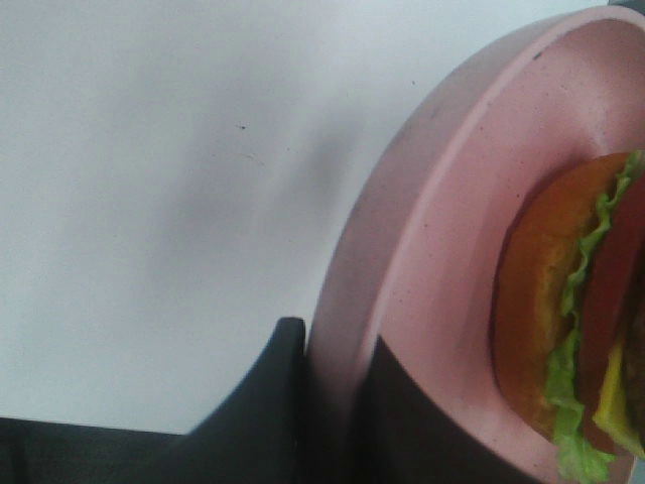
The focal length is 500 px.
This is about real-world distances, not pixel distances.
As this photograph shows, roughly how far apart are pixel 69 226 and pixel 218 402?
4.21 inches

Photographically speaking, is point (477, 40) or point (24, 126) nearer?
point (24, 126)

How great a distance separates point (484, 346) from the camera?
0.16 metres

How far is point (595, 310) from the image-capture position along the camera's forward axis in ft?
0.45

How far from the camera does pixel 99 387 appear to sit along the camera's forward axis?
21.3cm

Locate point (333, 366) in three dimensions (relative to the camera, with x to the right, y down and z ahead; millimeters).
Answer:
(2, 25, 90)

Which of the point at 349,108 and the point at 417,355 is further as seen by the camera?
the point at 349,108

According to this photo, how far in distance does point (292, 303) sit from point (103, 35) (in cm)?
14.6

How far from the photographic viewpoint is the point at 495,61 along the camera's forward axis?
10.0 centimetres

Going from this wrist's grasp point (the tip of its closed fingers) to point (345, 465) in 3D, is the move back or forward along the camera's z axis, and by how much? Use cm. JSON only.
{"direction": "back", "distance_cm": 3.5}

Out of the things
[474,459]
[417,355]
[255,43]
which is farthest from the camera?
[255,43]

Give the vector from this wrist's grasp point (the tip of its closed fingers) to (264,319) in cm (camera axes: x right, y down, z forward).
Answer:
(-2.9, 1.6, 13.0)

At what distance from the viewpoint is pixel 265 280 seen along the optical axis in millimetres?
248

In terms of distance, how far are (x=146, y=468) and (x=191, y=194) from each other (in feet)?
0.56

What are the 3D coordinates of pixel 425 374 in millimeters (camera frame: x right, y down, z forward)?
(29, 43, 143)

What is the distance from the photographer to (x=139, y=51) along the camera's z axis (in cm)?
20.6

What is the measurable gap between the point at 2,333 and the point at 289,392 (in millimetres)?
159

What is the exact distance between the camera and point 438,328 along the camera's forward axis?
0.475ft

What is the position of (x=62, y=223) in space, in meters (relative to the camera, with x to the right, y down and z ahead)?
(-0.101, 0.000, 0.199)

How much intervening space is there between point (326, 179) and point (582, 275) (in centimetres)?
14.3

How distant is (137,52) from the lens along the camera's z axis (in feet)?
0.68

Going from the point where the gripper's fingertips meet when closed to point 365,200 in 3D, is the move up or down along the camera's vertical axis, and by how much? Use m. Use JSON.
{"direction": "up", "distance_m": 0.036}

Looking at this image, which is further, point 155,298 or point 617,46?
point 155,298

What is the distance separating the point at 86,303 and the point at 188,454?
0.16 m

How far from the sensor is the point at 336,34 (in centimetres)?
25.4

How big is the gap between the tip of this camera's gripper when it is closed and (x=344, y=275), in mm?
34

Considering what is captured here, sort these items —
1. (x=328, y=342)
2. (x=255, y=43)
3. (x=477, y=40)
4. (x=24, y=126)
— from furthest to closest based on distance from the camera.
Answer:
(x=477, y=40) > (x=255, y=43) > (x=24, y=126) > (x=328, y=342)
